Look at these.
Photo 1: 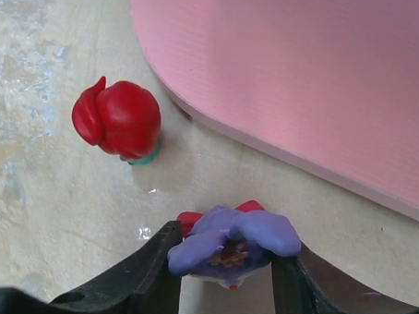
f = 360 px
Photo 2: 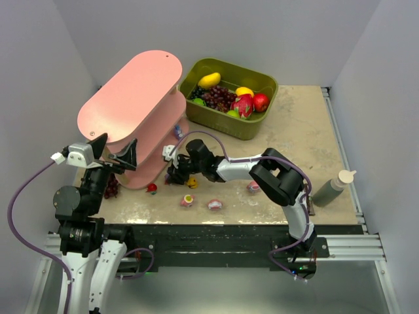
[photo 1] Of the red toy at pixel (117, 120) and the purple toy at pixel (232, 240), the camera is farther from the red toy.
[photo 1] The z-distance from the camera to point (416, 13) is 7.1 inches.
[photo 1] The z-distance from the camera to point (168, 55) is 7.4 inches.
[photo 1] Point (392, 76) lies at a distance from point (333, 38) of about 1.3 inches.
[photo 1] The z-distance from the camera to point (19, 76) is 9.0 inches.
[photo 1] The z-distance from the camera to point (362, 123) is 6.5 inches.
